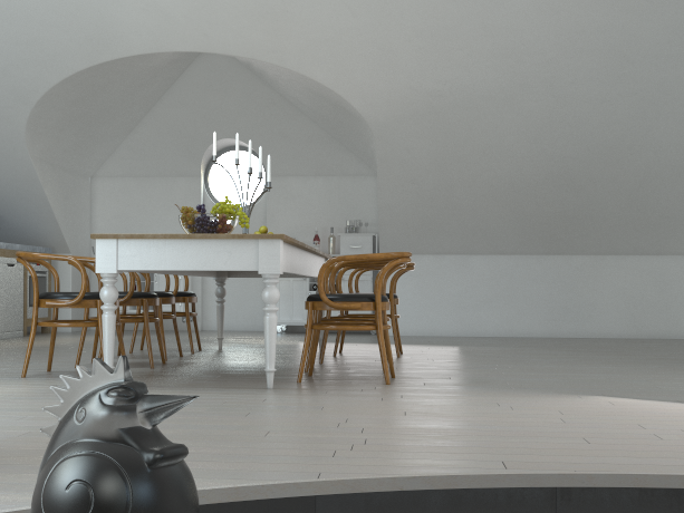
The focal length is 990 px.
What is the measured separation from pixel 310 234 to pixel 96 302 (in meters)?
6.40

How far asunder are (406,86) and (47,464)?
7634 millimetres

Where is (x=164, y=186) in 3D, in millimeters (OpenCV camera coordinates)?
(-2167, -850, 12019)

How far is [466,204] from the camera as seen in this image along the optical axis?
10390mm

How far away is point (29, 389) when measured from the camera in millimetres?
4912

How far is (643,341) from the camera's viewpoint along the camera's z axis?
33.5ft

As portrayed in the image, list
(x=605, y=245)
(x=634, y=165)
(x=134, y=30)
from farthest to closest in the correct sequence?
1. (x=605, y=245)
2. (x=634, y=165)
3. (x=134, y=30)

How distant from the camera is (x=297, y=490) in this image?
2633mm

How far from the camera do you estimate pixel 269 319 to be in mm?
5062

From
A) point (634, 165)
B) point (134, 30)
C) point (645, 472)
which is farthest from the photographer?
point (634, 165)

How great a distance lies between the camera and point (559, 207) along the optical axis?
10.4 meters

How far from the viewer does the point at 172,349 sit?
8.25m

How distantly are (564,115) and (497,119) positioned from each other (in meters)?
0.61

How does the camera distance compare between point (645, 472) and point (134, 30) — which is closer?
point (645, 472)

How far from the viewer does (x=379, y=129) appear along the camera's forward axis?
9596mm

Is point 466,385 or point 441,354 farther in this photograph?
point 441,354

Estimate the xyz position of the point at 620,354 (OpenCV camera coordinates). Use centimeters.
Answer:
(228, 80, 820)

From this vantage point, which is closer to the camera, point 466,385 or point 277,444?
point 277,444

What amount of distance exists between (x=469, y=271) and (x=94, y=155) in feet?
14.9

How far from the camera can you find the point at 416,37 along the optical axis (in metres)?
8.70

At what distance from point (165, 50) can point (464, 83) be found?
2722 mm

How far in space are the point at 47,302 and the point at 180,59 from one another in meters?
5.39

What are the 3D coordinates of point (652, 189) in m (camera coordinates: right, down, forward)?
(3.11, -0.67, 10.10)
